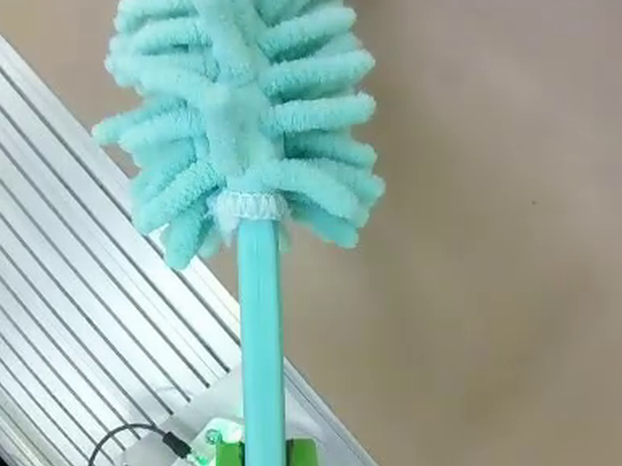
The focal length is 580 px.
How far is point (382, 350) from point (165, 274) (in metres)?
0.257

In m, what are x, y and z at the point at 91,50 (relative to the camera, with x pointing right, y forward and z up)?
(-0.136, 0.343, 0.120)

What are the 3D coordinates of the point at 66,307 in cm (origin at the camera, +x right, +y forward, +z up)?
(-25.3, 56.5, -7.4)

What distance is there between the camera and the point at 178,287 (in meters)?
0.531

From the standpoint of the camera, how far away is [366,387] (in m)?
0.358

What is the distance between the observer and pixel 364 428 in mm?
365

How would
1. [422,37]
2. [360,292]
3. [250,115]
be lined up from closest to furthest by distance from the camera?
1. [250,115]
2. [422,37]
3. [360,292]

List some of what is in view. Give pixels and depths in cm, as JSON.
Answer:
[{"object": "duster", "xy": [240, 84], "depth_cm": 12.8}]

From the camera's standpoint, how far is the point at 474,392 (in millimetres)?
342

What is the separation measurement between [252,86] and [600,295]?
26.4 centimetres

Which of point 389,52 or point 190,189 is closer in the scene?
point 190,189

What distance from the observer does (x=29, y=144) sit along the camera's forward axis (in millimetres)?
530

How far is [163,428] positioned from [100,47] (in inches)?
15.54

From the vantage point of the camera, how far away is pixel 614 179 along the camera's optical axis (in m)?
0.294

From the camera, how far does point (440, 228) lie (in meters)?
0.324

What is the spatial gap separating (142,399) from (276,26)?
518mm

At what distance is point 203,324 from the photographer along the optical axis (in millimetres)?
535

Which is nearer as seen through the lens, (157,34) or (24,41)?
(157,34)
